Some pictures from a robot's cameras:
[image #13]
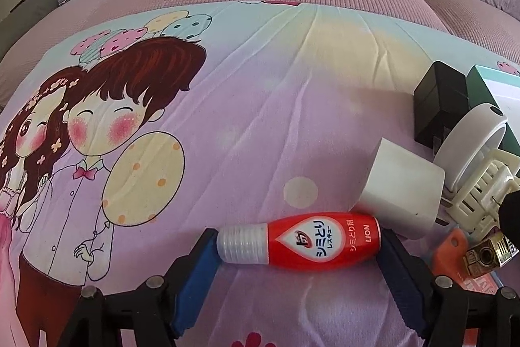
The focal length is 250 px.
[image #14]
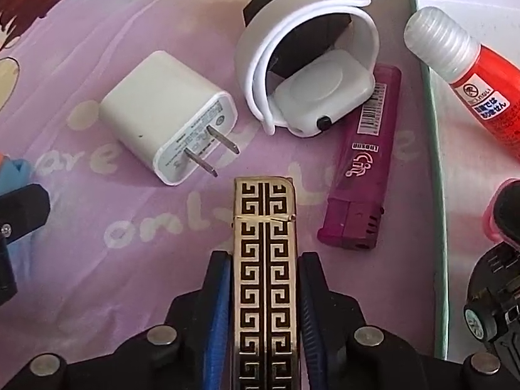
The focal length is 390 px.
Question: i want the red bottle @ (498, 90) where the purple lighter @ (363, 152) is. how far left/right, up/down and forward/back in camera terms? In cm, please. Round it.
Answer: 4 to the left / 2 down / 3 forward

